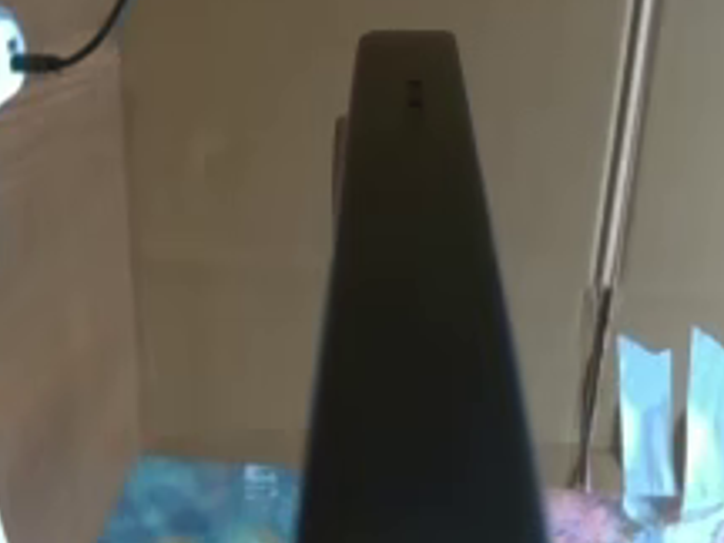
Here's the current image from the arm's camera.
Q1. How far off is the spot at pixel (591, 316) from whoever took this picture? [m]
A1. I'd estimate 1.014 meters.

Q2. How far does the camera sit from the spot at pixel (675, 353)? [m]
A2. The depth is 1.022 meters.

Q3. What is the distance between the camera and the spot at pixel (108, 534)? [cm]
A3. Its depth is about 116.2 centimeters.

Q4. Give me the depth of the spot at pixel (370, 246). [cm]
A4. About 9.4 centimeters from the camera.

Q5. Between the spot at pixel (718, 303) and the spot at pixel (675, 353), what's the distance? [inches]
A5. Looks like 2.5 inches.

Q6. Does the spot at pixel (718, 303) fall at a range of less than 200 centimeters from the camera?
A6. yes

